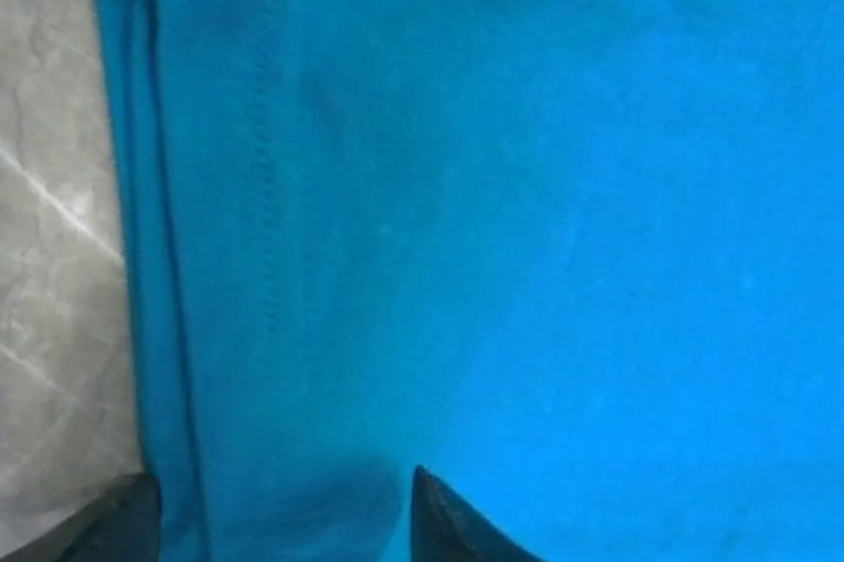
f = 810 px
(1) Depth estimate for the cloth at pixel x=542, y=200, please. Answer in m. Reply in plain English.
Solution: Depth: 0.145 m.
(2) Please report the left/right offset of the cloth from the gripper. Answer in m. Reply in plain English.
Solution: 0.047 m right to line up with the cloth.
